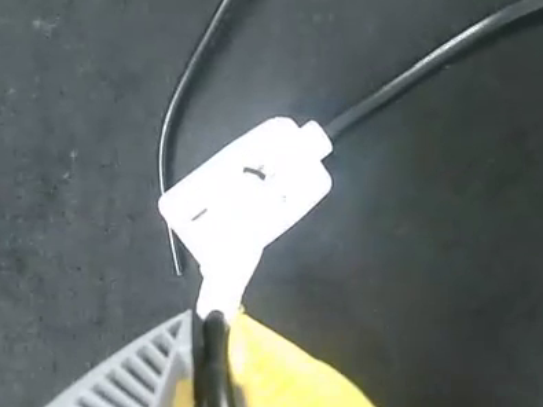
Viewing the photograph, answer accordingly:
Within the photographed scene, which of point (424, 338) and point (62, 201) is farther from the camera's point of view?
point (424, 338)

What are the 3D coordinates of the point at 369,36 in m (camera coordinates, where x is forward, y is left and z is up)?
(0.205, -0.031, 0.053)

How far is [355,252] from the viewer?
0.220m

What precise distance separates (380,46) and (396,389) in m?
0.123

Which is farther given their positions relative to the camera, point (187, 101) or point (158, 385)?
point (187, 101)

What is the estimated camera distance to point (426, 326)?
0.230 m

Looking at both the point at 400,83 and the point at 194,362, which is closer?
the point at 194,362

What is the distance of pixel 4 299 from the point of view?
0.680ft

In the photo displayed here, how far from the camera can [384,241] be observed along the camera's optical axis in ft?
0.724

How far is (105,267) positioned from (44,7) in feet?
0.277

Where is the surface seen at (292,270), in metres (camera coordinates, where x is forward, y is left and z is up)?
(0.218, -0.007, -0.023)

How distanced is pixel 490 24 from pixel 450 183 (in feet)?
0.172

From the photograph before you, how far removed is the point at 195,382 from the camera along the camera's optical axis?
0.123 meters

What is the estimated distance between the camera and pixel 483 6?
8.17 inches

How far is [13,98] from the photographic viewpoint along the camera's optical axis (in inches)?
7.67

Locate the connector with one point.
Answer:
[250, 194]

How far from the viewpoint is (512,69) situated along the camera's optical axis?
8.43 inches

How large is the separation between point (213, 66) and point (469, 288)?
12.0 cm
